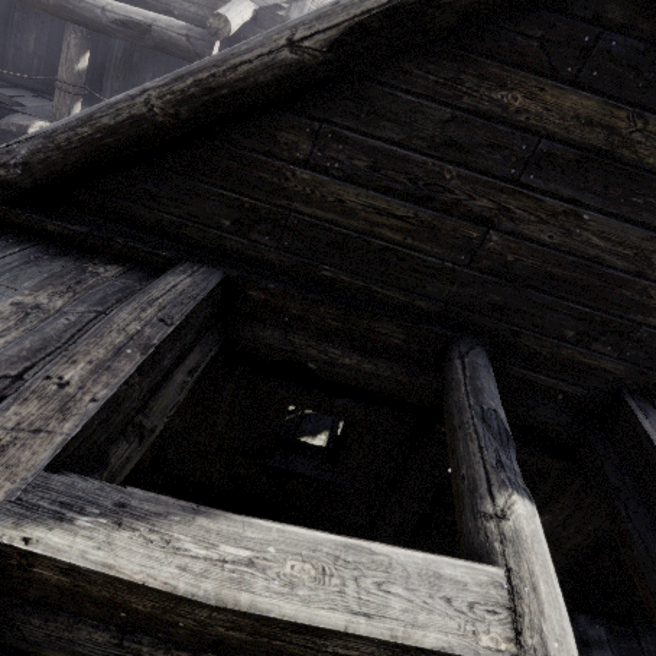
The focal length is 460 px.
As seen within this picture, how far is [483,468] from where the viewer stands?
2.50 m

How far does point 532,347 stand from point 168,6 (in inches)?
410

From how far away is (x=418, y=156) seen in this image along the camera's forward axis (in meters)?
3.35

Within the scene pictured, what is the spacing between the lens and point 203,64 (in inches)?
125

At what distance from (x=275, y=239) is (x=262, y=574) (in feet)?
8.72

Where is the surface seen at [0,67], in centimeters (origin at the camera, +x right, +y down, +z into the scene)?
(-699, -563, 1036)

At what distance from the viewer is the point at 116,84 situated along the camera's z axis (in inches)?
410

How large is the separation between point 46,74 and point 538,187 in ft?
37.5

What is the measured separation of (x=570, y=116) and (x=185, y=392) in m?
3.35

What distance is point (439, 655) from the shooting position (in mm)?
1663

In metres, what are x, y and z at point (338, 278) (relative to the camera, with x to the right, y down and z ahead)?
(0.11, -0.43, 3.90)

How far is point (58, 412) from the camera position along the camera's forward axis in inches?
89.9

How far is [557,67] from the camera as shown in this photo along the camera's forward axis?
294 cm

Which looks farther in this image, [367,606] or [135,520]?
[135,520]

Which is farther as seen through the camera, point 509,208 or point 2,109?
point 2,109

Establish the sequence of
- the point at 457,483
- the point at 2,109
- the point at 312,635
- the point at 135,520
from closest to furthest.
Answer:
the point at 312,635
the point at 135,520
the point at 457,483
the point at 2,109

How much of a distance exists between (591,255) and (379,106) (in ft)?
6.44

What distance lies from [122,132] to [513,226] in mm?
2978

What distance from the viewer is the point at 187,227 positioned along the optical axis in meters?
3.95

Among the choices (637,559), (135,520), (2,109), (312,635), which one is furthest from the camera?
(2,109)

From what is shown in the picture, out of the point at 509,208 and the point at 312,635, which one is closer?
the point at 312,635

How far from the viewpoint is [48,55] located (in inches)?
406

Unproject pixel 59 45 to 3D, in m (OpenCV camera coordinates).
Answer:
(-5.71, -6.08, 10.23)
